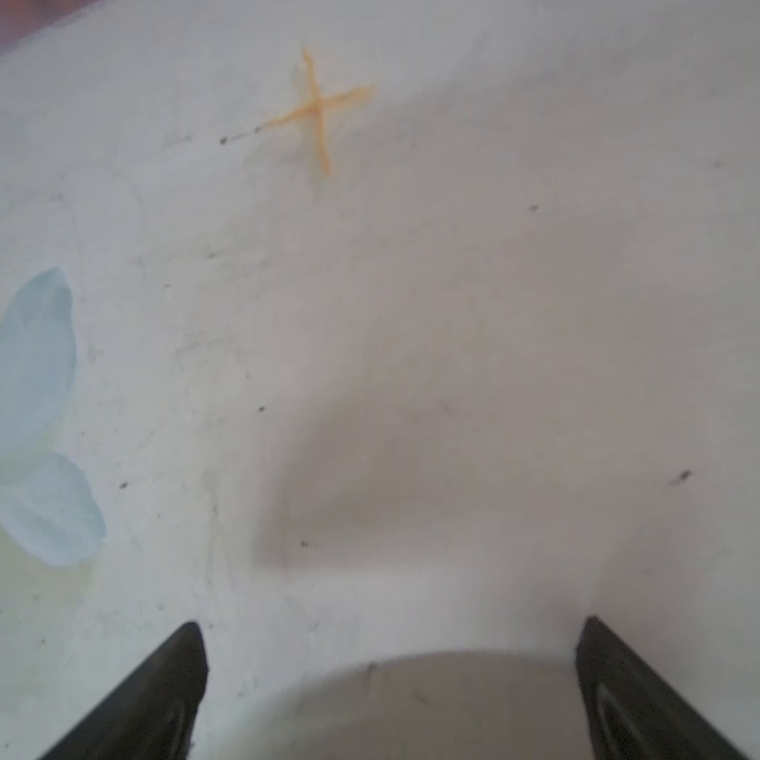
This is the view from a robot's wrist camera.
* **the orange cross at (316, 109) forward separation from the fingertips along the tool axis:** 7.0 centimetres
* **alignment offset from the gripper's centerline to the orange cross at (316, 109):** Left: 2.1 centimetres, then up: 10.1 centimetres
